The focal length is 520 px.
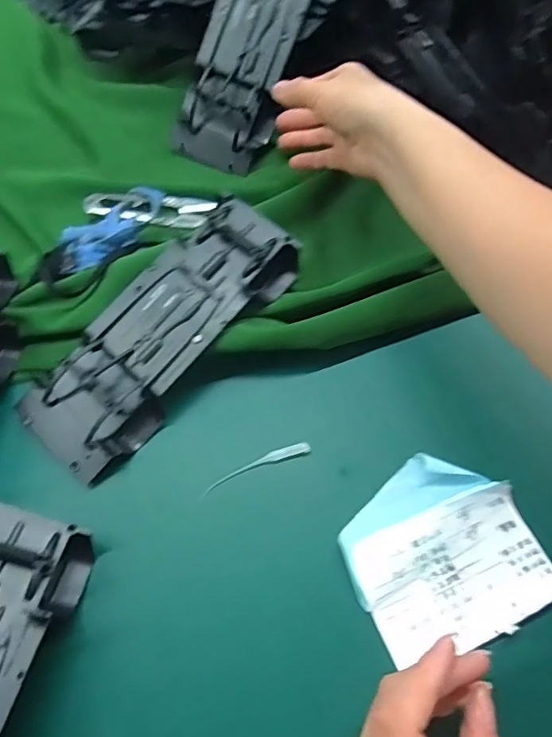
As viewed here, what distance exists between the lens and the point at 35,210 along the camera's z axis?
393 mm

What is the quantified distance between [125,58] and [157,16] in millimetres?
43

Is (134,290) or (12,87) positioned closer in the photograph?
(134,290)

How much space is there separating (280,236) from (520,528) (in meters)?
0.22

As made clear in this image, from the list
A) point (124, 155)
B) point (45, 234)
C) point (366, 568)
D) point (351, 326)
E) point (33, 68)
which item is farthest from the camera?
point (33, 68)

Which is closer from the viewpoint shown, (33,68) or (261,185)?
(261,185)

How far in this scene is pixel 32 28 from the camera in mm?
504

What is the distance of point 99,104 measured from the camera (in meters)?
0.46

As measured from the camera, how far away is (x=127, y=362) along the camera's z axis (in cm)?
31.6

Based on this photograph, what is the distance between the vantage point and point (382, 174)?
0.31 m

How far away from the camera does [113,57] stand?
442 millimetres

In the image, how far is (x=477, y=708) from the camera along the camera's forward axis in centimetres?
20.8

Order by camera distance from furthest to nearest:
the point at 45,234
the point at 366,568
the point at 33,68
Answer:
the point at 33,68 > the point at 45,234 > the point at 366,568

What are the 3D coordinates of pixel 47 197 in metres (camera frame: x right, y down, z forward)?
(-0.176, -0.131, 0.401)

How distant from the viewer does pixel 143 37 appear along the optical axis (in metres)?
0.44

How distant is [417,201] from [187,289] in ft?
0.48

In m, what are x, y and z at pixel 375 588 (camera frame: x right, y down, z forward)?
(0.052, 0.115, 0.271)

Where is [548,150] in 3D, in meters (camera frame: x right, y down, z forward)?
(0.192, -0.154, 0.367)

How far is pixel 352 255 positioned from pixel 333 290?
0.06 m

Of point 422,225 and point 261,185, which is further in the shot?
point 261,185

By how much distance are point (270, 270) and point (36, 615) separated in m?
0.23

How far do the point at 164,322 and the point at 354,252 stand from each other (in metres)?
0.15

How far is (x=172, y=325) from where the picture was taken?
12.62 inches
